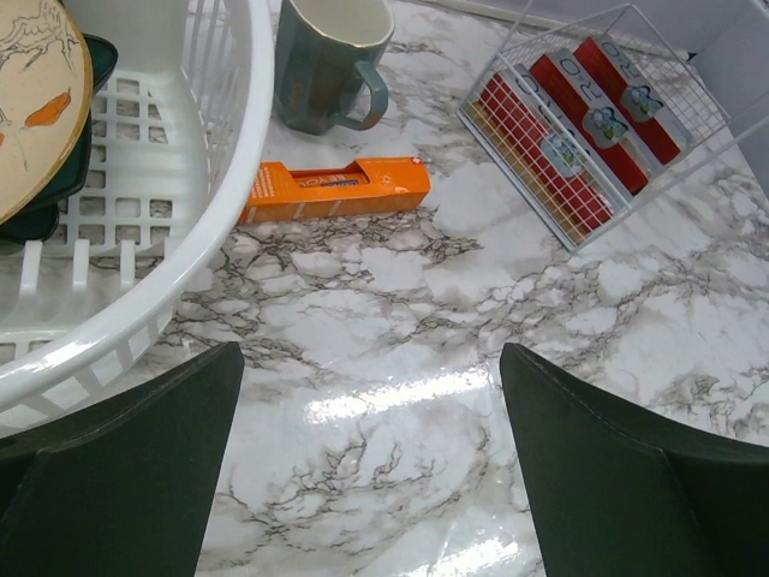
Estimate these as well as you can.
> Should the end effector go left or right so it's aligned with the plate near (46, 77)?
Left.
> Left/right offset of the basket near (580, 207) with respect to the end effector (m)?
Right: 0.199 metres.
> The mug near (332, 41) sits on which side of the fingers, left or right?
Left.
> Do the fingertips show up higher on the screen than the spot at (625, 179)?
No.
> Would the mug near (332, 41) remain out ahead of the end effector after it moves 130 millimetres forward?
Yes.
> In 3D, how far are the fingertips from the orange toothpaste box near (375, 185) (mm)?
~260 millimetres.
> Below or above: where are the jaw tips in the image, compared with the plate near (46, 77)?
Below.
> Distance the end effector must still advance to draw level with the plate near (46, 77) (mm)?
~188 millimetres.
